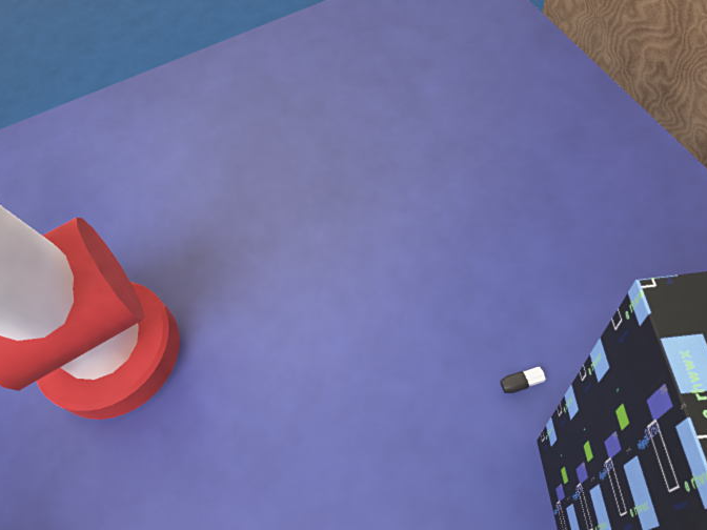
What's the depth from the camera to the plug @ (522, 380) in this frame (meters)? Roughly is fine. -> ~0.49 metres
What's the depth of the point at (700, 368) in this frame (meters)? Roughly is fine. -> ~0.22 metres
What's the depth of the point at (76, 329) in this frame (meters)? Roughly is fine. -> ~0.44 metres
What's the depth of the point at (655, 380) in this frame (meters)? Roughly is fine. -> ~0.24 metres
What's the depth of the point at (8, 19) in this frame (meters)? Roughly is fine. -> ~1.97 metres
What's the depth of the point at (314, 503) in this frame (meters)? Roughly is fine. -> ~0.47 metres
